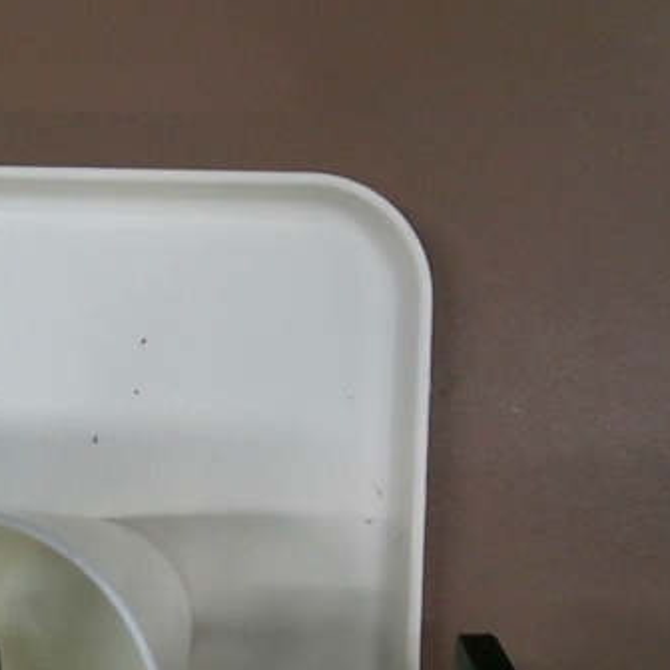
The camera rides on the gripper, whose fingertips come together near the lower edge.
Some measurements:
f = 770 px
Distance between end-effector fingertips and the cup located at (x=82, y=605)?
About 6.5 cm.
Distance between end-effector fingertips and the tray located at (x=184, y=357)?
About 8.4 cm.
